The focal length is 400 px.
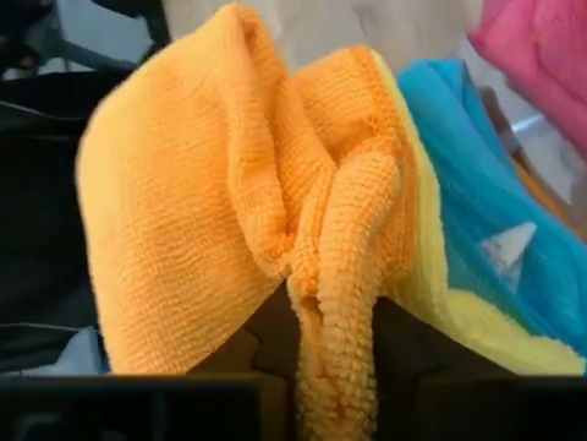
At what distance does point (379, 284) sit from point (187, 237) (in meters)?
0.055

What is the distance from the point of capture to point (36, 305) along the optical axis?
0.582 m

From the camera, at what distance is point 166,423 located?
0.117ft

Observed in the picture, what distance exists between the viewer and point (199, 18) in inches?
11.85

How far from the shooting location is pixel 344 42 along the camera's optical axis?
0.726 feet

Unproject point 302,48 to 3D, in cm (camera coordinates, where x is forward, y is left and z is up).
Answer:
(23.9, -0.6, 10.4)

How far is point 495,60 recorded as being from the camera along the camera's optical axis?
0.487 feet

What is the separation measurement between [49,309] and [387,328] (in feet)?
2.134

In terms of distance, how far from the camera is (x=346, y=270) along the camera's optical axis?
0.271 feet

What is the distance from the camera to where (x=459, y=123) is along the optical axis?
0.150 metres

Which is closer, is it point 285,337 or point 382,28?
point 285,337

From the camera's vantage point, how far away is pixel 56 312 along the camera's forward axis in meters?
0.591

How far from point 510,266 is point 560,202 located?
0.132ft

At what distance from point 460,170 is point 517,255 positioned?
3.7cm

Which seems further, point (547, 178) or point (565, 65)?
point (547, 178)

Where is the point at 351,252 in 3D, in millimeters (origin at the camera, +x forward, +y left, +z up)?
(84, -12, -7)

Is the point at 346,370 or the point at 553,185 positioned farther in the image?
the point at 553,185
